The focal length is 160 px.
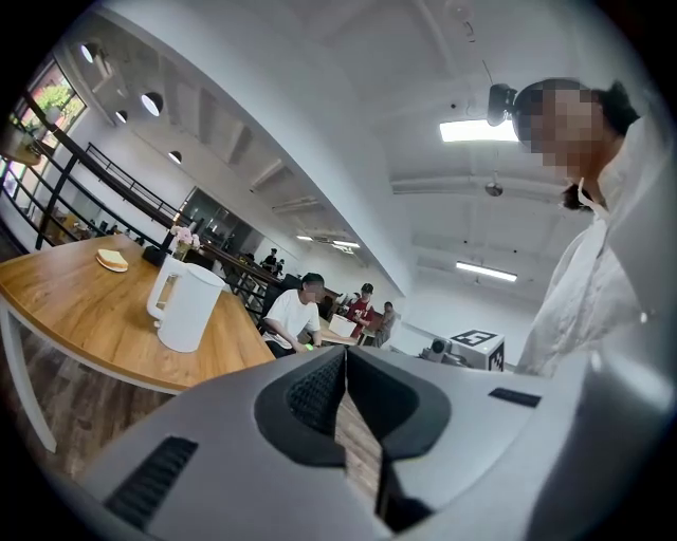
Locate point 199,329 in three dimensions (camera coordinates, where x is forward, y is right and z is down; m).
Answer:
(0.373, -0.426, 0.181)

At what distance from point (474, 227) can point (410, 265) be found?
191.9cm

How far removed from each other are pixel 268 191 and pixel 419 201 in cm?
529.2

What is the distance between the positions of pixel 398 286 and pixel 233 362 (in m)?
3.849

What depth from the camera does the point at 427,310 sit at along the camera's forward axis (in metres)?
3.999

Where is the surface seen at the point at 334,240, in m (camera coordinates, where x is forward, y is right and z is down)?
(5.602, -0.199, -1.036)

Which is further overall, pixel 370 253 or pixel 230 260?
pixel 370 253

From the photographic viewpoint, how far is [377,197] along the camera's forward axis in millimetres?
2531

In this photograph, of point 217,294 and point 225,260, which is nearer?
point 217,294

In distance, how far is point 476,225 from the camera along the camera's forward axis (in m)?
2.434

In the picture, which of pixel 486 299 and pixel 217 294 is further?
pixel 486 299

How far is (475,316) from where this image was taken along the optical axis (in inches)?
127.52

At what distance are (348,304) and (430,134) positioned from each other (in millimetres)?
2746

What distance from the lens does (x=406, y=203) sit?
299.2 cm

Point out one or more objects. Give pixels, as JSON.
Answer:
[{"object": "kettle", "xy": [189, 306]}]

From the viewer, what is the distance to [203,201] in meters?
4.380

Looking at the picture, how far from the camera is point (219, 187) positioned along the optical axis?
4.480m

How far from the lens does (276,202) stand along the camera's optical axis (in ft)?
19.202
